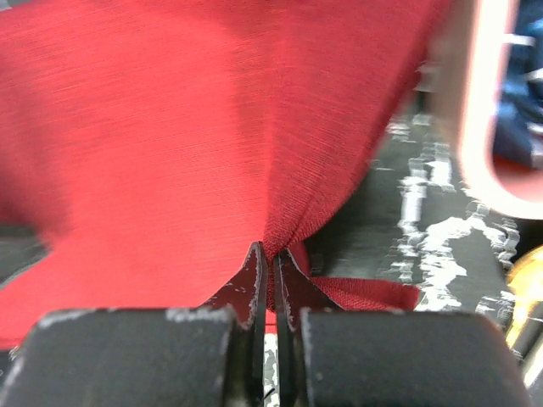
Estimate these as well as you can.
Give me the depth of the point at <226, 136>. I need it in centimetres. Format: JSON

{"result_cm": 20.3}

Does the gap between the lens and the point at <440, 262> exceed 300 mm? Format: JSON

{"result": false}

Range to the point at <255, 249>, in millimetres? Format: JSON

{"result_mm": 131}

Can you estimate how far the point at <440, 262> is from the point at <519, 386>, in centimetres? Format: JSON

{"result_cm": 21.5}

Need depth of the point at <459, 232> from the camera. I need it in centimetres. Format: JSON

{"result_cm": 21.4}

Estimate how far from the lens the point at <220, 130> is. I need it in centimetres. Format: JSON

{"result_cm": 20.3}

